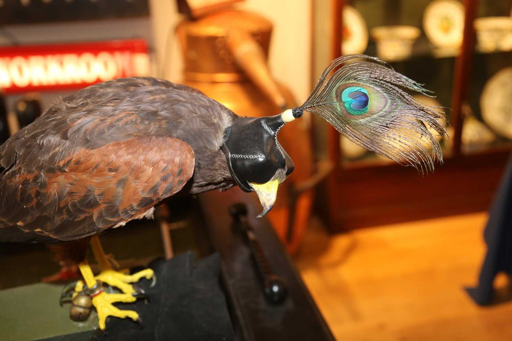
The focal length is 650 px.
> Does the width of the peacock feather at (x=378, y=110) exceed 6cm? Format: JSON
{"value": true}
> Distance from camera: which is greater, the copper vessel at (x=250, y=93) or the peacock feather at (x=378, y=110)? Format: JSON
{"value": "copper vessel"}
